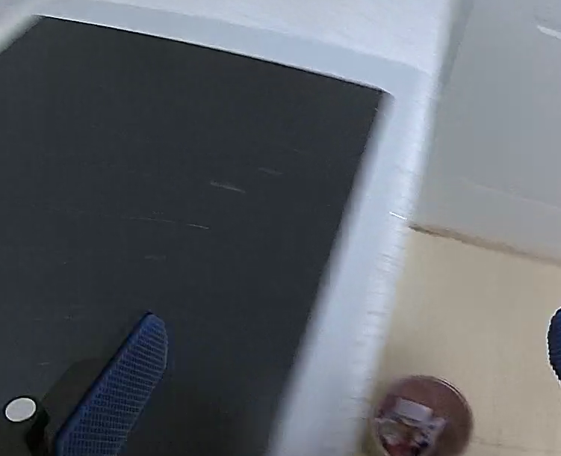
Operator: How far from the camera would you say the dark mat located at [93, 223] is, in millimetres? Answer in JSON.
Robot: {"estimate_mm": 305}
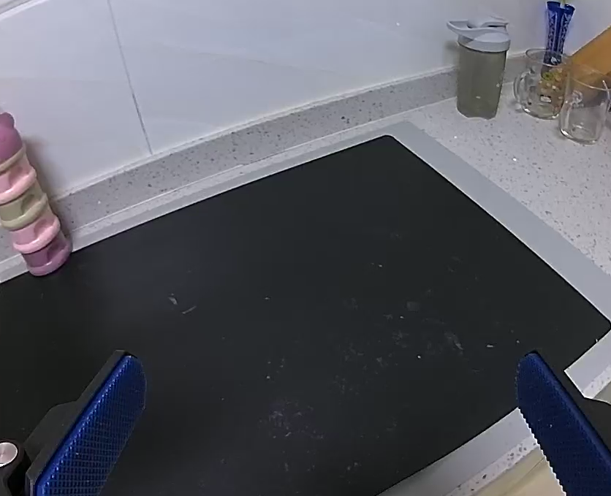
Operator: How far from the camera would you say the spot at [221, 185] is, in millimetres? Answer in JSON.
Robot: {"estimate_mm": 633}
